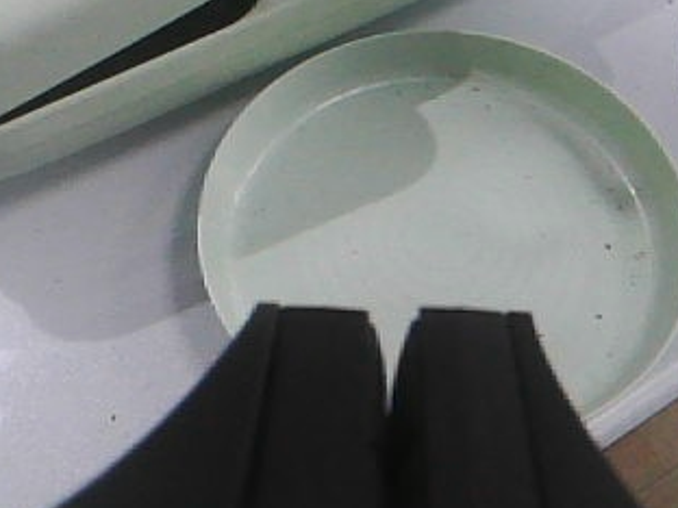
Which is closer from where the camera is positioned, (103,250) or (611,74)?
(103,250)

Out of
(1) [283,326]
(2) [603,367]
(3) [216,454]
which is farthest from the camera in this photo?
(2) [603,367]

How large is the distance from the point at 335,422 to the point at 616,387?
0.965ft

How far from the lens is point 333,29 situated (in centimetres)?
43.0

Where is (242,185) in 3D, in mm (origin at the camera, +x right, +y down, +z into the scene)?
(-38, -27, 421)

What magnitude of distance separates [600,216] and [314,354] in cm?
32.9

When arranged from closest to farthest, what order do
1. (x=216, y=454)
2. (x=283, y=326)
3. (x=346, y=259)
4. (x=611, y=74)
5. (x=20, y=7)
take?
1. (x=216, y=454)
2. (x=283, y=326)
3. (x=20, y=7)
4. (x=346, y=259)
5. (x=611, y=74)

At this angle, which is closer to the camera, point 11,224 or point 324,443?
point 324,443

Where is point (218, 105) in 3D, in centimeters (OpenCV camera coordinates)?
(-5.1, -6.3, 45.1)

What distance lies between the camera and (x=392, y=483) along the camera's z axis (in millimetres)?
95

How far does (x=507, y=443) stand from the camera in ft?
0.298

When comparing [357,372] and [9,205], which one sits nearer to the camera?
[357,372]

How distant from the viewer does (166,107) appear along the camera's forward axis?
0.414 meters

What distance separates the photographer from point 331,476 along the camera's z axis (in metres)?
0.087

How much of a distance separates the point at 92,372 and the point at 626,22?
0.908ft

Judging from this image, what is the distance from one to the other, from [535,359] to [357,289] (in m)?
0.295

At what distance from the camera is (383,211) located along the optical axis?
41.9cm

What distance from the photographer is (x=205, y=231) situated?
397 mm

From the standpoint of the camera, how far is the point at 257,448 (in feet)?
0.296

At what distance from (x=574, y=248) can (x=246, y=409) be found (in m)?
0.330

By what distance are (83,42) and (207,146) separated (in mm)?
88

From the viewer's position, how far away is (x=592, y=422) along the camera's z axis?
369 mm

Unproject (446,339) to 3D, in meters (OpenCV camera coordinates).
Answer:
(0.011, 0.009, 0.108)
